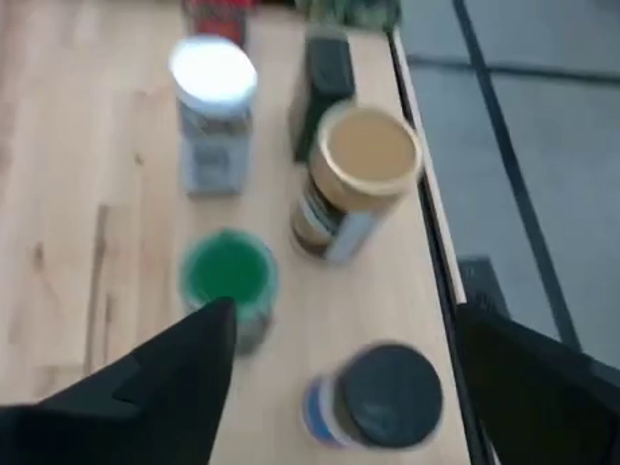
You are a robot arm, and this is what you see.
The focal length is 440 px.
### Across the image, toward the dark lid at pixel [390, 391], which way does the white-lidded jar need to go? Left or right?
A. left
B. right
B.

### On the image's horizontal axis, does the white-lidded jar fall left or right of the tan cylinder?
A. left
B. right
A.

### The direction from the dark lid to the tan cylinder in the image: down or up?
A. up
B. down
A.

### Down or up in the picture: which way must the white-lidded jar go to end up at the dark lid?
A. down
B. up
A.

